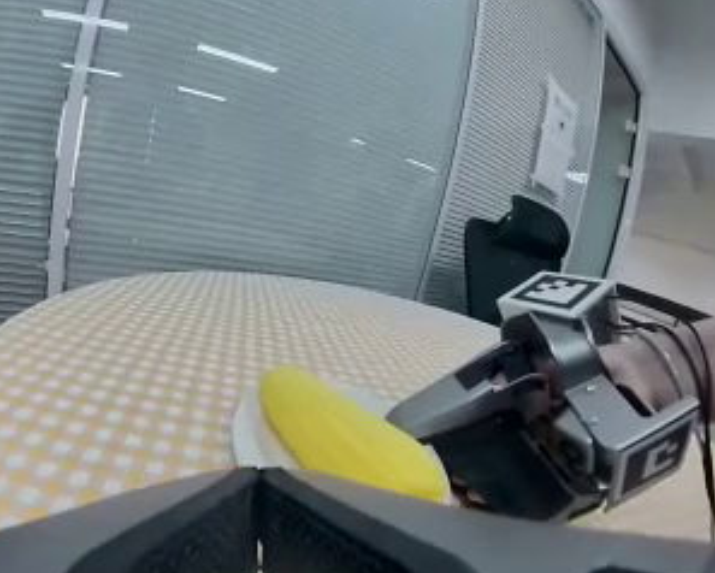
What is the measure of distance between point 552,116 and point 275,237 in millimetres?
1413

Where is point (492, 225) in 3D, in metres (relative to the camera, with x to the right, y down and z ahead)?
(0.442, -0.197, 1.210)

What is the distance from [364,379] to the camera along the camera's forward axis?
1.318ft

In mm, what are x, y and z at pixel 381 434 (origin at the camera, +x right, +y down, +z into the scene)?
(15, 76, 185)

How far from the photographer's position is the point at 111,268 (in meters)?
0.687

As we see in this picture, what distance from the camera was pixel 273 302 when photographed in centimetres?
60.2

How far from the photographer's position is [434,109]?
1.129m

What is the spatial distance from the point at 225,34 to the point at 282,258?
0.574 metres

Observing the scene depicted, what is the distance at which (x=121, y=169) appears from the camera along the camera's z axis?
0.646m

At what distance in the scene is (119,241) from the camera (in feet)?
2.240

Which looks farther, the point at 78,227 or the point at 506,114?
the point at 506,114

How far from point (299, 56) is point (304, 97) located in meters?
0.105

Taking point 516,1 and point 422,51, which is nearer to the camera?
point 422,51

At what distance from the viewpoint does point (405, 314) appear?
78.1cm

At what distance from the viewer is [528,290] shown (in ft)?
0.966

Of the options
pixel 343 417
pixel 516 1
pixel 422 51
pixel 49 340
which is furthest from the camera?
pixel 516 1

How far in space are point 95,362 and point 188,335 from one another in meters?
0.124

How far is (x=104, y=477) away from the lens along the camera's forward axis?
15.2 centimetres

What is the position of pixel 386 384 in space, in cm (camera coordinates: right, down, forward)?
(3.4, 10.8, 40.6)

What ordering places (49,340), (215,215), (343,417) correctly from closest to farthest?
(343,417)
(49,340)
(215,215)

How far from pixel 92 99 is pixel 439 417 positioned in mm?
823

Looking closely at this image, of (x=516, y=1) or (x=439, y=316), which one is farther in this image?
(x=516, y=1)

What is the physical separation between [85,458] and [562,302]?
32.9cm
